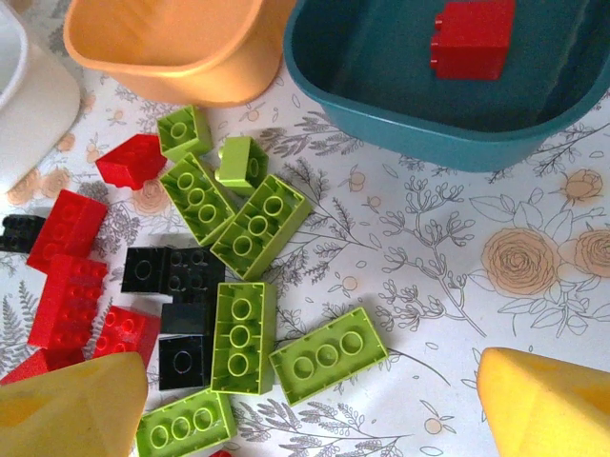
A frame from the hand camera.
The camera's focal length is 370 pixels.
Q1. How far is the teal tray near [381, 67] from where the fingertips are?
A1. 23.0 cm.

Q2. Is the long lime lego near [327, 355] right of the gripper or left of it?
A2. Right.

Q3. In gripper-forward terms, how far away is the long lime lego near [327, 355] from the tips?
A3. 9.4 cm.

